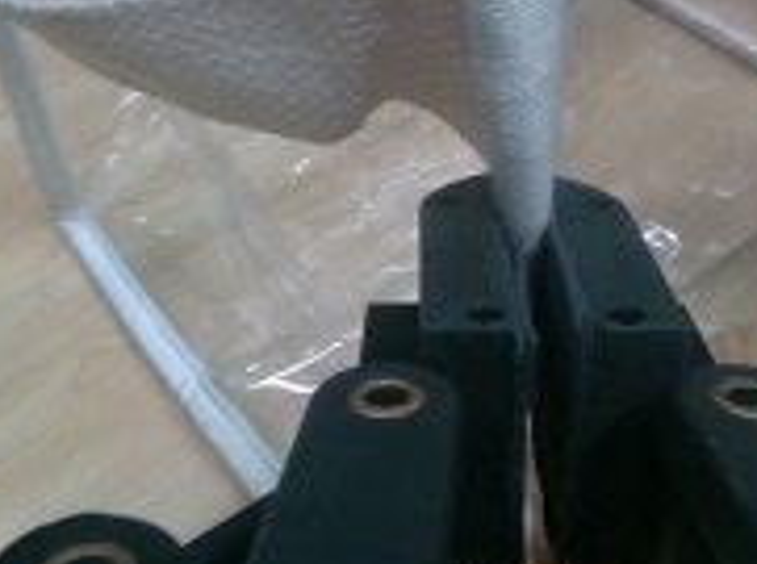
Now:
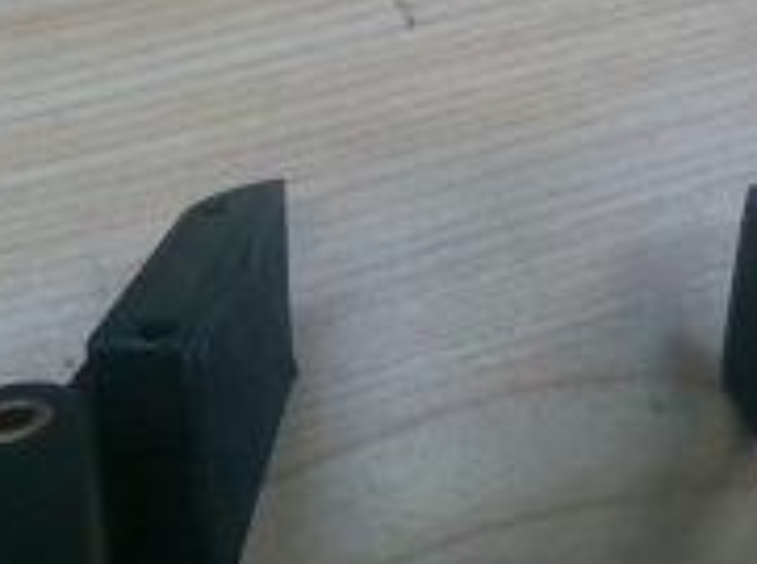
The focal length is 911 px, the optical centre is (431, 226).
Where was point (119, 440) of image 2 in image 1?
on the gripper
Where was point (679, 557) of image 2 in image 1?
out of view
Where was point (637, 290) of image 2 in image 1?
out of view
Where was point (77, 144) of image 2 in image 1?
out of view
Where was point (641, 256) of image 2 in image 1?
out of view
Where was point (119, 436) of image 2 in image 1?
on the gripper
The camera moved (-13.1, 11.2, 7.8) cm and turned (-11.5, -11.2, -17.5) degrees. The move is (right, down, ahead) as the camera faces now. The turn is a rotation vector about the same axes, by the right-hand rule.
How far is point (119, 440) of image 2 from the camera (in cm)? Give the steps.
Same point in image 1: it moves with the camera, so can't triangulate
Depth by eye ~ 6.9 cm
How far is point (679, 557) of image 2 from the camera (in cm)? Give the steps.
Same point in image 1: out of view, so can't triangulate
Depth by eye ~ 10.1 cm
